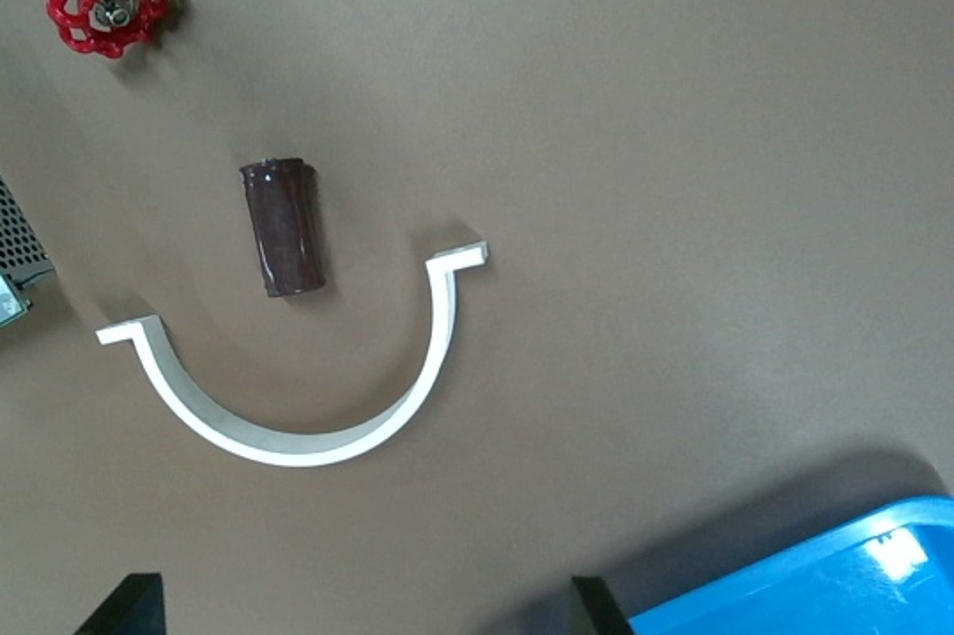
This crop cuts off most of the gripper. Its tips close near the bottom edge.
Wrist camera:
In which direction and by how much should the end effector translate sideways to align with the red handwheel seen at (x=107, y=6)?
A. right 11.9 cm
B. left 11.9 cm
B.
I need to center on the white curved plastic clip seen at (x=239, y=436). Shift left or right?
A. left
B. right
A.
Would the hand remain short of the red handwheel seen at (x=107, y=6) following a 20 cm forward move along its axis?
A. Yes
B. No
B.
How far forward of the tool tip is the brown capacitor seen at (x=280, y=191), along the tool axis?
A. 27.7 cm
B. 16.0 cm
B.
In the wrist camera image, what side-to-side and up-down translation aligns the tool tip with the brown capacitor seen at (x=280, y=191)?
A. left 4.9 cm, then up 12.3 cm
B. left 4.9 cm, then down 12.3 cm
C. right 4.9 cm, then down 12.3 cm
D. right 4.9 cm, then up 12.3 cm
A.
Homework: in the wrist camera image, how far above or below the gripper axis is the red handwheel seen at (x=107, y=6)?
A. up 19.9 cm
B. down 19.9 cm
A.
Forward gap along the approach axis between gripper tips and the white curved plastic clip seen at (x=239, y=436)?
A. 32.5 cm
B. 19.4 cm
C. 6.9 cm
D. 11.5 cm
B.
